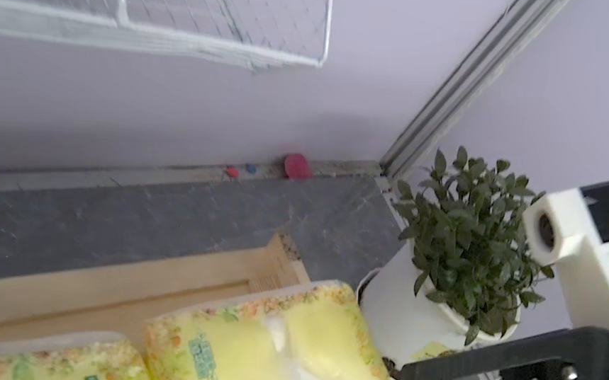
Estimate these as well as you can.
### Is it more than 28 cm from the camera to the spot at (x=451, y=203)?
yep

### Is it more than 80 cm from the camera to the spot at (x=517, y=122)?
nope

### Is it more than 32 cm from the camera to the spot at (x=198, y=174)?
yep

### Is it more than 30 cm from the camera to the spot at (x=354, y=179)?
yep

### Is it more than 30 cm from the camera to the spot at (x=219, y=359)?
nope

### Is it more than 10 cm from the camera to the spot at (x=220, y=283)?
yep

